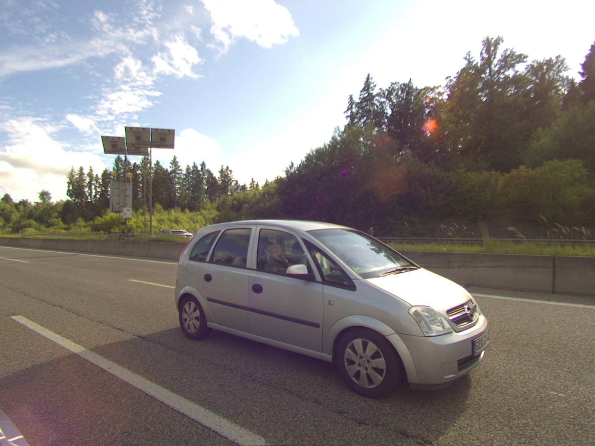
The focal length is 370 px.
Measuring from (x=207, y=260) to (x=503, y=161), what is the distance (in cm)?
6041

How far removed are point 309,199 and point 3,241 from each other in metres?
32.7

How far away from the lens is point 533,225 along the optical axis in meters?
29.4

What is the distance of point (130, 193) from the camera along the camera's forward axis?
24.2 metres

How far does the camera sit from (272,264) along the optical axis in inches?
236

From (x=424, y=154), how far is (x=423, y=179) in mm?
47437

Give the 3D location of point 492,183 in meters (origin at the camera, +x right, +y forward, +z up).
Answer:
(16.71, 32.63, 3.27)

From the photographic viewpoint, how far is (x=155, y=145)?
2198cm

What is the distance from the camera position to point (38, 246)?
1210 inches

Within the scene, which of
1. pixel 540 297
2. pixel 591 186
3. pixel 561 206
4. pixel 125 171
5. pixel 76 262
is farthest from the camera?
pixel 591 186

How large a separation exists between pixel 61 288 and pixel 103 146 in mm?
16408

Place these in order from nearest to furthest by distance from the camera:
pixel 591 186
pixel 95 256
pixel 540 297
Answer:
pixel 540 297 → pixel 95 256 → pixel 591 186

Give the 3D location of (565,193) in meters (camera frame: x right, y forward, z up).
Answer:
(19.89, 28.60, 2.18)

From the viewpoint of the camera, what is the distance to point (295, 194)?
39.7 metres

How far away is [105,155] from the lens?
23.6m

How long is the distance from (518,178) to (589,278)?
26612 millimetres

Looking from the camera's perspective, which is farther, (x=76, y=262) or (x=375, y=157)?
(x=375, y=157)

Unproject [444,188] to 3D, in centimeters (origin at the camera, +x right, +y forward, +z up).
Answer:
(1343, 3462, 306)

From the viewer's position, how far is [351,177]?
35050mm

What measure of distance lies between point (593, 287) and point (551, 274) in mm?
744

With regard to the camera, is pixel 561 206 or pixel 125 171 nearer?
pixel 125 171

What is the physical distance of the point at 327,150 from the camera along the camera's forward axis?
39.4m

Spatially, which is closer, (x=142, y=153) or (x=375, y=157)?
(x=142, y=153)
